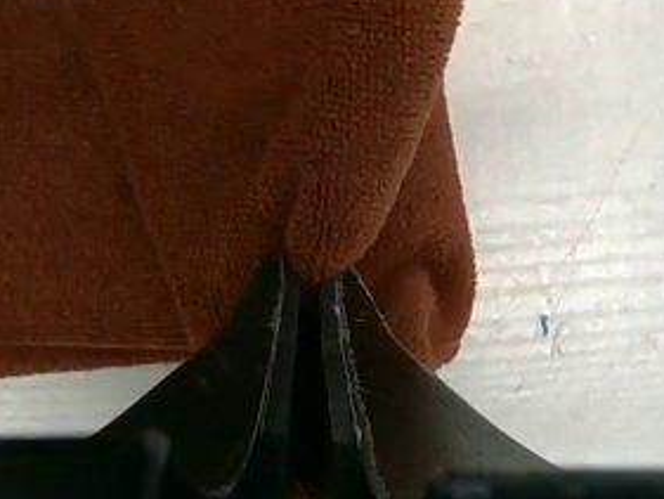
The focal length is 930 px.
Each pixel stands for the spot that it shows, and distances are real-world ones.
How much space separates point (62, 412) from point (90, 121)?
57 mm

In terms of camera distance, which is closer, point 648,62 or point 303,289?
point 303,289

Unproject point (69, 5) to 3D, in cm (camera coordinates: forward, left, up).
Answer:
(15.8, 4.6, 4.2)

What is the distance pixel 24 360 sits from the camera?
0.575 feet

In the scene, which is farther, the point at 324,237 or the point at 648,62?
the point at 648,62

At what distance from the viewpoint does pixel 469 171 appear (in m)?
0.17

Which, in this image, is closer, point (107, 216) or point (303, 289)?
point (303, 289)

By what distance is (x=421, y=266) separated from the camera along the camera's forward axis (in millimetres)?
166

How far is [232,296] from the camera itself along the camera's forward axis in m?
0.16

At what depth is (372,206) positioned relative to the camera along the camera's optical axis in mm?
146

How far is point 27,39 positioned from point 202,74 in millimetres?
33

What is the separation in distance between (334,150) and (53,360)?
0.07 m

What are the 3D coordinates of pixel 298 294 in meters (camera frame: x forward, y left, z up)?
(0.130, 0.005, -0.006)

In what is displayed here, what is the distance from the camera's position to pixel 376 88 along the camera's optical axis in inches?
5.60

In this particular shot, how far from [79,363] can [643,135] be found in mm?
114

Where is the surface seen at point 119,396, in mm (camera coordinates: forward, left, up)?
(179, 41, -28)

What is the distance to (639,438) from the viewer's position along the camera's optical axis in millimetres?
185

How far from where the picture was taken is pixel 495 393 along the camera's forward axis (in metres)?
0.18

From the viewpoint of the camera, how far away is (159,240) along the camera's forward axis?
0.542 feet

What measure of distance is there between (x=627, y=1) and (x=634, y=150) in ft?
0.09

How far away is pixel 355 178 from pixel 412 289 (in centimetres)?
2.9
